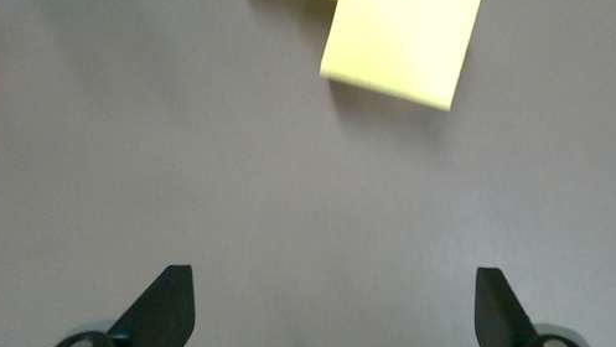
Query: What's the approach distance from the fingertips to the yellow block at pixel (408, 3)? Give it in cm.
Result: 5.5 cm
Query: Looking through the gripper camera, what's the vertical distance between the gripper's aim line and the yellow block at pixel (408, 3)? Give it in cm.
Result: 10.7 cm up
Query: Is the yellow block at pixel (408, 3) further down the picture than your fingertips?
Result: no
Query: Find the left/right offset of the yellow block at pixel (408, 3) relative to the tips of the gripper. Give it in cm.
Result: 2.9 cm to the right
